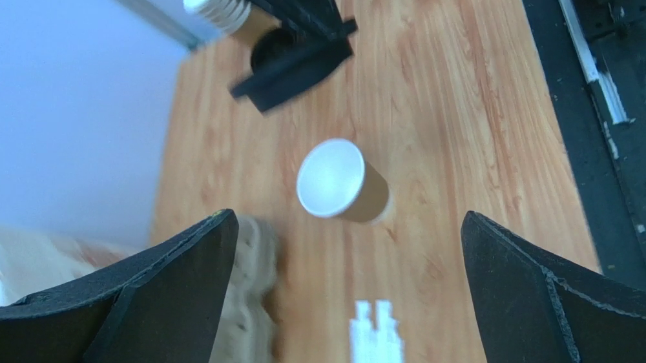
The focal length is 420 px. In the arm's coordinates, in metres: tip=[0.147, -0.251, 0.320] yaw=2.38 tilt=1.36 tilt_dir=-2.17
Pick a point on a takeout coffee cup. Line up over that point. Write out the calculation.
Takeout coffee cup: at (341, 180)
Going straight down, the gripper lands at: (552, 311)
Offset right in the image ≈ -0.208 m
Offset up in the image ≈ 0.164 m
Image right, in the arm's axes = (cos(yaw), sin(yaw)) = (cos(2.38), sin(2.38)) = (-0.724, 0.690)
Image up, in the arm's axes = (-sin(yaw), cos(yaw)) = (-0.690, -0.724)
Move = offset right × image right + offset up × image up = -0.208 × (-0.724, 0.690) + 0.164 × (-0.690, -0.724) = (0.037, -0.262) m
New position = tip + move = (0.147, -0.251) + (0.037, -0.262) = (0.184, -0.513) m
Length of the move = √(0.037² + (-0.262)²) = 0.265 m
Lined up before moving (within 0.02 m)? 0.265 ≥ 0.02, so no
